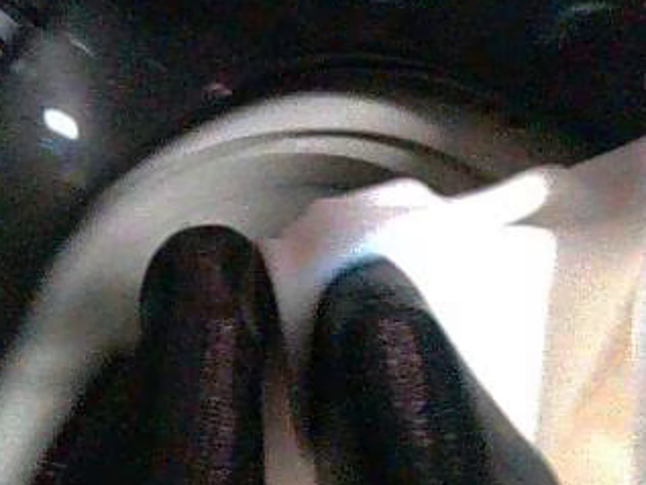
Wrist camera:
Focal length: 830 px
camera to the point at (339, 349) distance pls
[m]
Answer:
0.078m
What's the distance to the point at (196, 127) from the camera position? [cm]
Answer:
46.5cm
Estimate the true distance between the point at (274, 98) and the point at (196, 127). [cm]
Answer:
5.4cm
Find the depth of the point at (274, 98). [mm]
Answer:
439mm
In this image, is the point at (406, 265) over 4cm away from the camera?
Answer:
Yes
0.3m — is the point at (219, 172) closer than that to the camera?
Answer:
No
